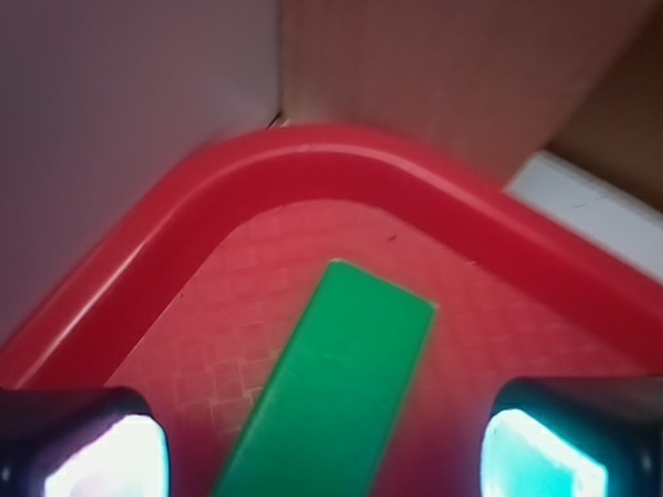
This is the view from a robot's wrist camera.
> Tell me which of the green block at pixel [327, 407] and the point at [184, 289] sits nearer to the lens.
green block at pixel [327, 407]
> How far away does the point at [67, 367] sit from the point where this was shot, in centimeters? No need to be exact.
10
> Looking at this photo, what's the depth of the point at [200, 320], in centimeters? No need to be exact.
13
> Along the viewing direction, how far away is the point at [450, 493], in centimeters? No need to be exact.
11
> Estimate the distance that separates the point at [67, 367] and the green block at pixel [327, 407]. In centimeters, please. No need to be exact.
7
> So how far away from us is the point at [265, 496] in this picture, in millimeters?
97
